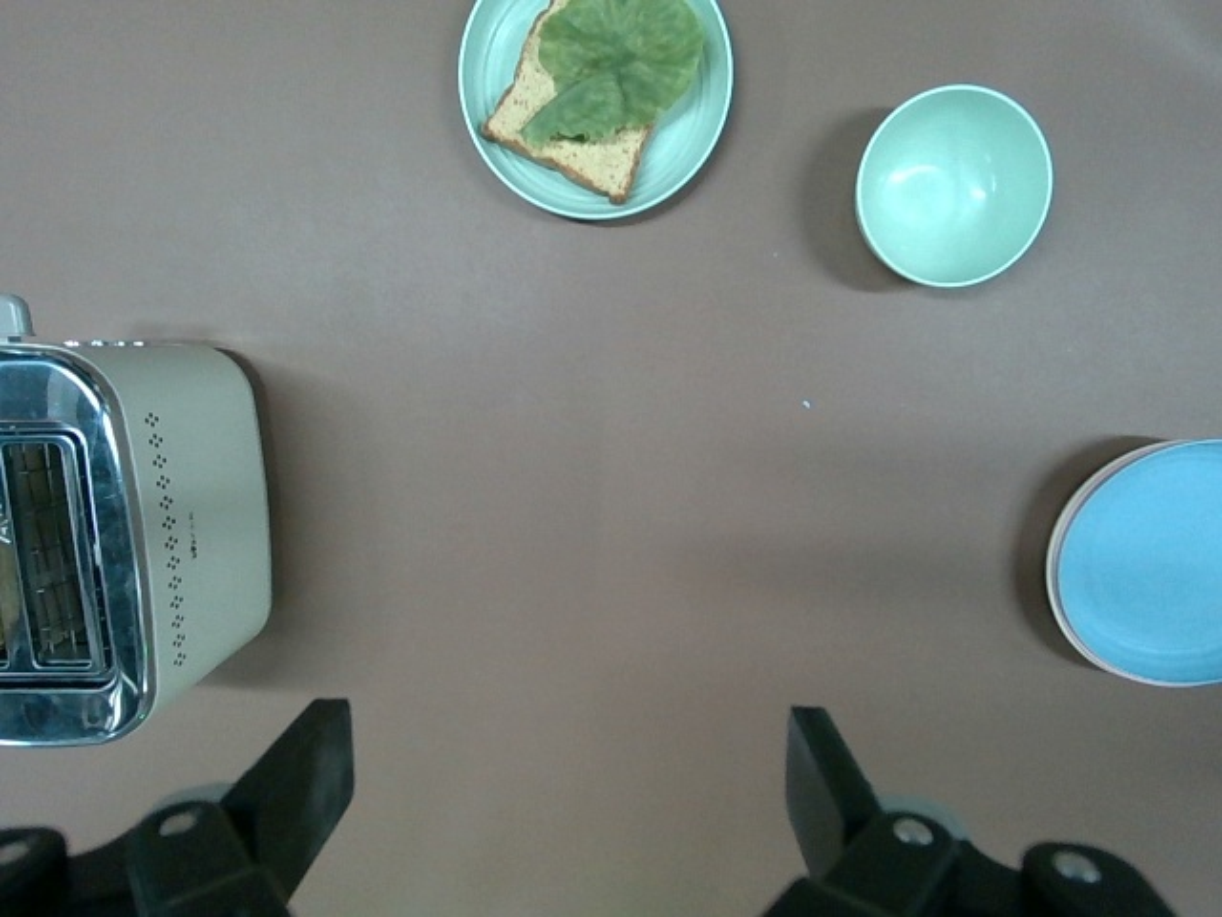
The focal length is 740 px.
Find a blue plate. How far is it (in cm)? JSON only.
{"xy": [1135, 554], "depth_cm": 58.8}
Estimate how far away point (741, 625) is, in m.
0.62
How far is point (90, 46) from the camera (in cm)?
56.0
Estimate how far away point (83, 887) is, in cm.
10.1
